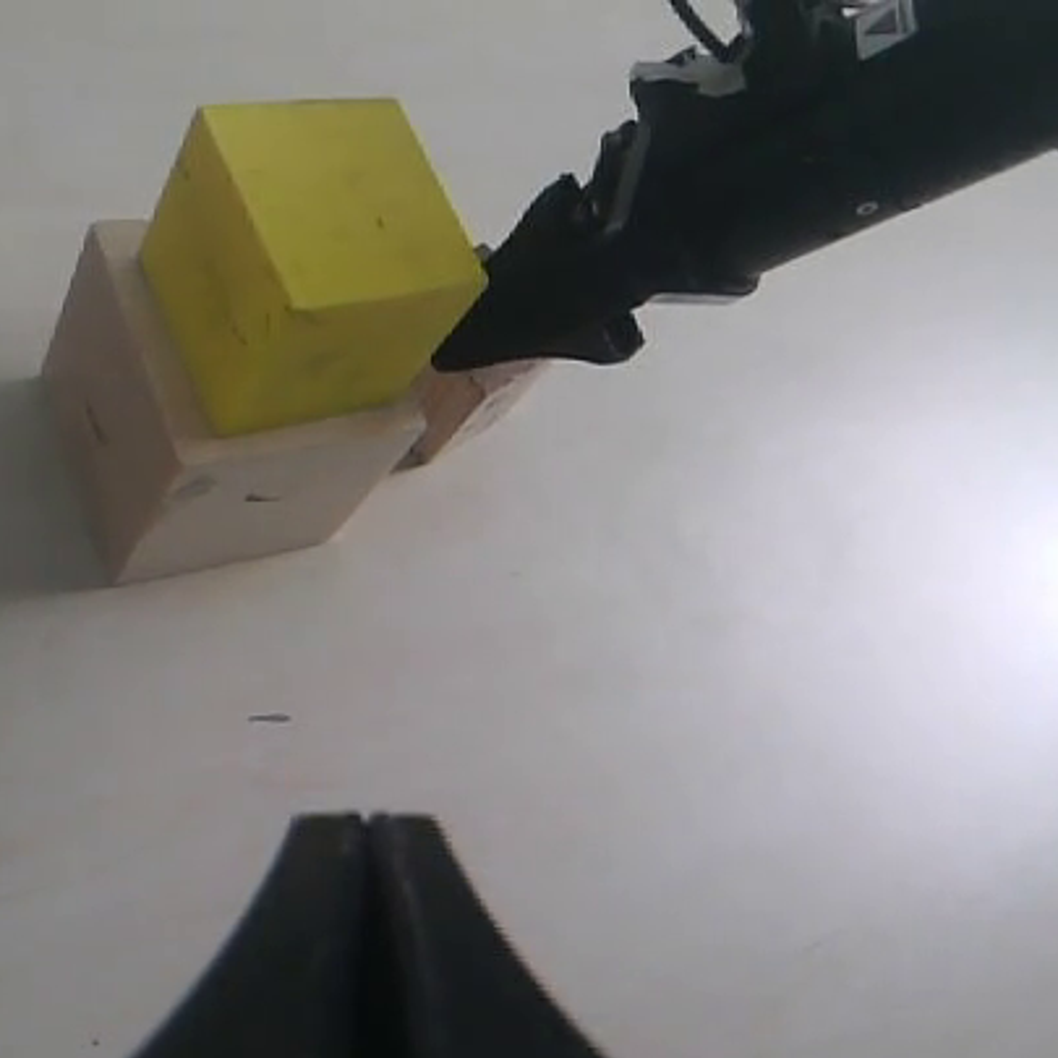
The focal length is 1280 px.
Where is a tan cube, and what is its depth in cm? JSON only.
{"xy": [186, 497], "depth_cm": 35.6}
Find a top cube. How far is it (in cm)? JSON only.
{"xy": [306, 254], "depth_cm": 30.0}
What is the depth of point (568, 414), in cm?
51.3
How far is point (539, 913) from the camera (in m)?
0.41
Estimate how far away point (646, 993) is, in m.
0.42
